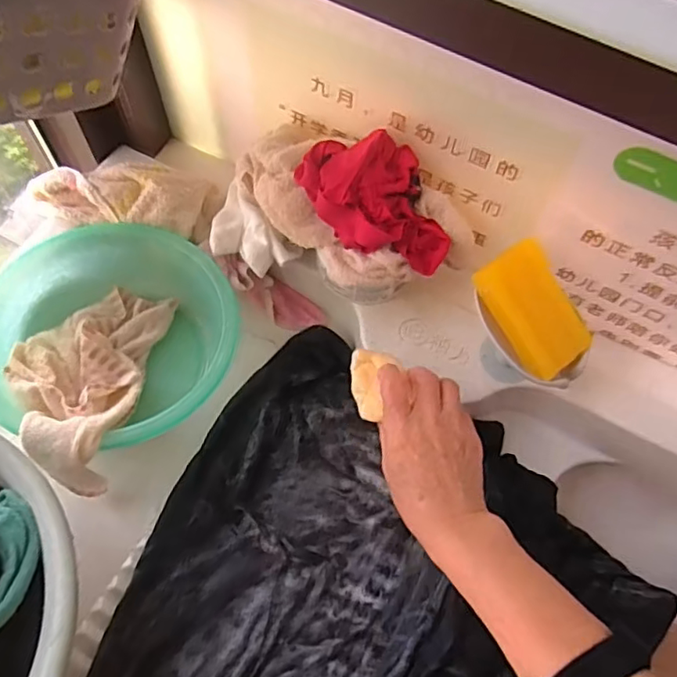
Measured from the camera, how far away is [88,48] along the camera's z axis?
1.350 feet

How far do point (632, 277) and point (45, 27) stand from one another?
472mm

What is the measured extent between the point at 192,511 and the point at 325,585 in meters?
0.129

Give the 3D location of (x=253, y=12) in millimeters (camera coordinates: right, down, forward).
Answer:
(-67, -260, 470)

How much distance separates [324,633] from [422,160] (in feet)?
1.314

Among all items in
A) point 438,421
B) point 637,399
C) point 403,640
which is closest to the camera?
point 438,421

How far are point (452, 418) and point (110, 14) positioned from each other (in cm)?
36.7

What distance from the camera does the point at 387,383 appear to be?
421mm

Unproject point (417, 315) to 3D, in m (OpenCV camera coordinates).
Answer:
(0.077, -0.022, 0.562)

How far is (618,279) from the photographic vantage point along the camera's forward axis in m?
0.501

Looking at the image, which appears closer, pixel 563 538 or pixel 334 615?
pixel 334 615

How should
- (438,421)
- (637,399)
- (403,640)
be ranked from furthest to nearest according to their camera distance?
1. (637,399)
2. (403,640)
3. (438,421)

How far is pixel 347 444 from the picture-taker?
0.543m

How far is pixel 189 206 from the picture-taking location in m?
0.570

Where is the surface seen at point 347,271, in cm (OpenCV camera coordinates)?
(0.7, -5.7, 50.0)

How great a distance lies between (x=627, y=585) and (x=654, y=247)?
1.098ft

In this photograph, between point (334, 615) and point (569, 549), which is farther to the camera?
point (569, 549)

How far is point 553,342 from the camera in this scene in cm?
47.4

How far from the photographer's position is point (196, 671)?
1.451 ft

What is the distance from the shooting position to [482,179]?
19.00 inches

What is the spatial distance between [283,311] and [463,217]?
8.16 inches

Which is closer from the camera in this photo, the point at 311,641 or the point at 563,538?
the point at 311,641

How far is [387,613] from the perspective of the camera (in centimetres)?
47.6
